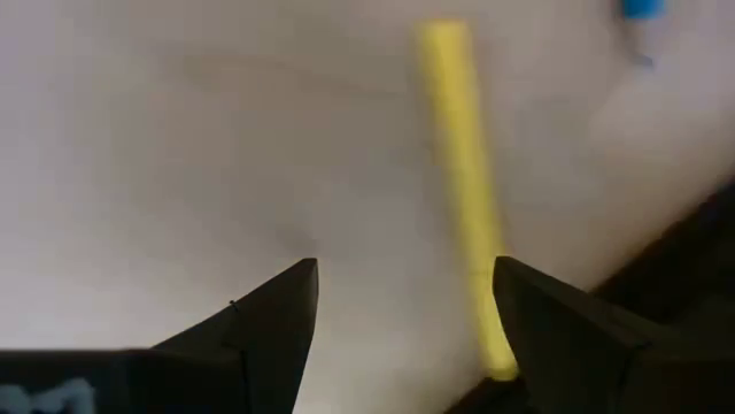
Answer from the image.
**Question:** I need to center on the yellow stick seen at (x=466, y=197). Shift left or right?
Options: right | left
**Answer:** right

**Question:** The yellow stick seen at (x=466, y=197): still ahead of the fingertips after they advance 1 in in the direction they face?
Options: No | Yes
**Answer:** No

